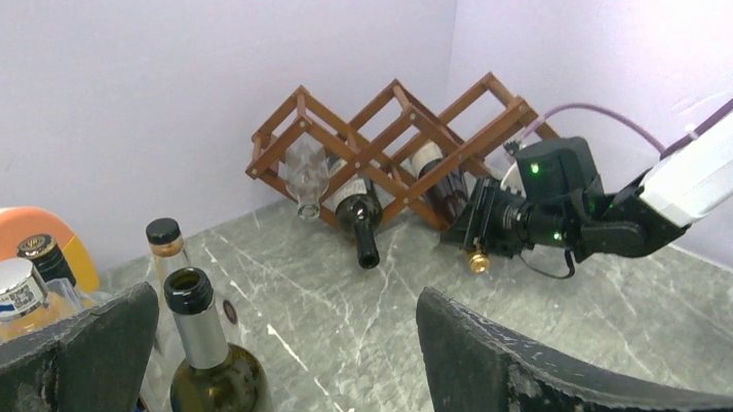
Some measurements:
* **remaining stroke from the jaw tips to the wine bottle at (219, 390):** 3 cm
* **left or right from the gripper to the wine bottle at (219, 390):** left
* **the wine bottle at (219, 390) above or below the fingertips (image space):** below
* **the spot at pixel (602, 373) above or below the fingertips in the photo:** below
